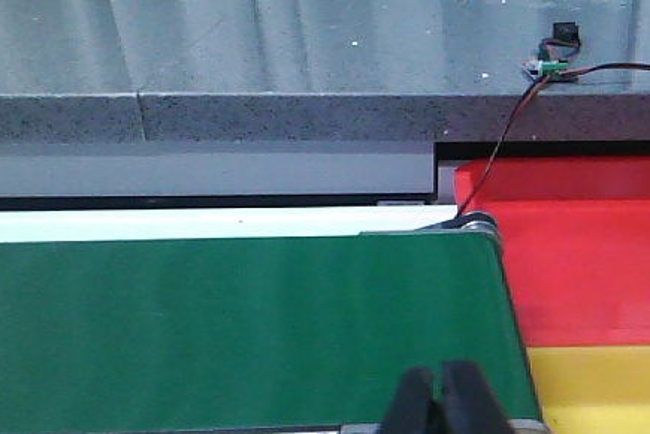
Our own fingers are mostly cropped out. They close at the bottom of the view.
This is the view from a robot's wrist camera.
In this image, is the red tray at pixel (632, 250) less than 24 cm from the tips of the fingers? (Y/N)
N

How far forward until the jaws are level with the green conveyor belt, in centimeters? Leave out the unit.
18.5

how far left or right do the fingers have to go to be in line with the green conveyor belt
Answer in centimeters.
left by 12.4

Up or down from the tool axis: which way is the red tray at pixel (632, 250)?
down

